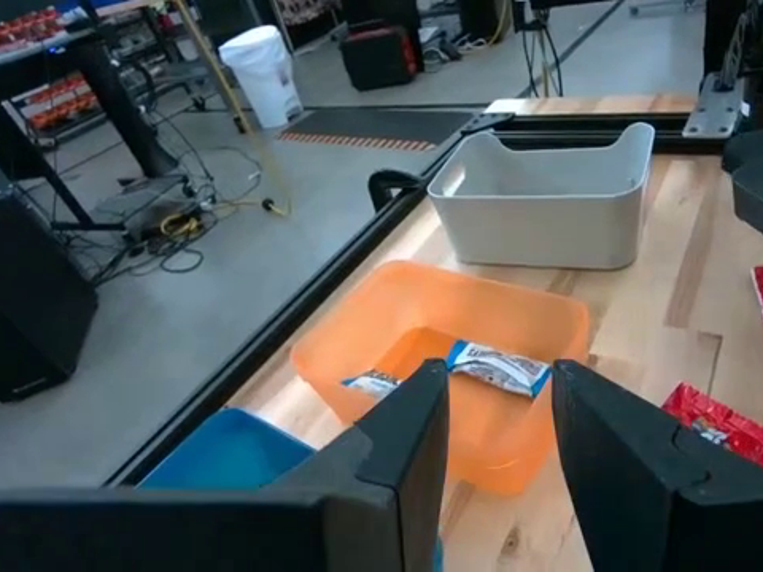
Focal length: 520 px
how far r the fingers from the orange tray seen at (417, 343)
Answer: 336 millimeters away.
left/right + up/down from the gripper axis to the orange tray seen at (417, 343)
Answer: You'd move 43 millimeters left and 138 millimeters down.
